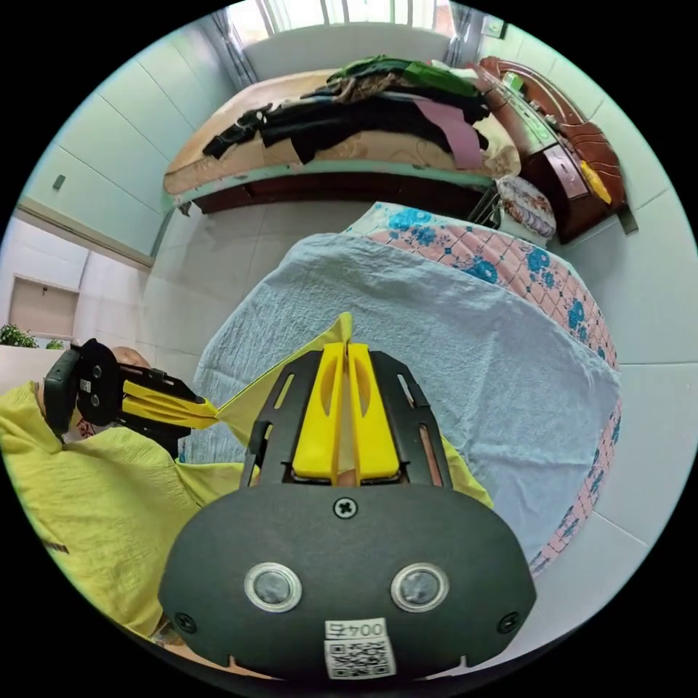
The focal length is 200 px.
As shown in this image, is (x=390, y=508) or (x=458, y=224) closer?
(x=390, y=508)

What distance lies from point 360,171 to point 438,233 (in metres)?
0.859

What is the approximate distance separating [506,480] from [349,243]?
20.01 inches

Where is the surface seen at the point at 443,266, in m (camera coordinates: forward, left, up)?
(0.280, -0.144, 0.136)

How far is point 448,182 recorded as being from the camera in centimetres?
71.3

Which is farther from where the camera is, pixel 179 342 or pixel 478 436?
pixel 179 342

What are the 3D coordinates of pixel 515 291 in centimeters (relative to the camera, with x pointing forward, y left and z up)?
(29.0, -30.2, 11.6)

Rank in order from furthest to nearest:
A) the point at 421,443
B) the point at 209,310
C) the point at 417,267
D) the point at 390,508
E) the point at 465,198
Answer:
the point at 209,310, the point at 465,198, the point at 417,267, the point at 421,443, the point at 390,508

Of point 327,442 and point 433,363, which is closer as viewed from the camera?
point 327,442

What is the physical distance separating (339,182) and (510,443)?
130.5 cm

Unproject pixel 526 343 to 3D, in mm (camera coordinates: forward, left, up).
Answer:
(277, -307, 19)

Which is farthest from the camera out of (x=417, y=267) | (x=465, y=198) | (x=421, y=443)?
(x=465, y=198)

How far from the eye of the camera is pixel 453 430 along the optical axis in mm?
295

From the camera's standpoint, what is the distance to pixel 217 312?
1.155 meters

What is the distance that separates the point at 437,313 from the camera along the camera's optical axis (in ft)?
0.950

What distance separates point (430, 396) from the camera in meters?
0.294

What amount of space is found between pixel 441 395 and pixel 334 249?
278mm

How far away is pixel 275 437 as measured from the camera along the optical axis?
6.8 centimetres

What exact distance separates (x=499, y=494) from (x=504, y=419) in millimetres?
166

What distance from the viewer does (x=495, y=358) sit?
11.12 inches

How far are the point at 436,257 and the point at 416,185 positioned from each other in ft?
2.969

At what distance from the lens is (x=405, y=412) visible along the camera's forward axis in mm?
77

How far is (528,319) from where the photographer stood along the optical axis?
267 millimetres
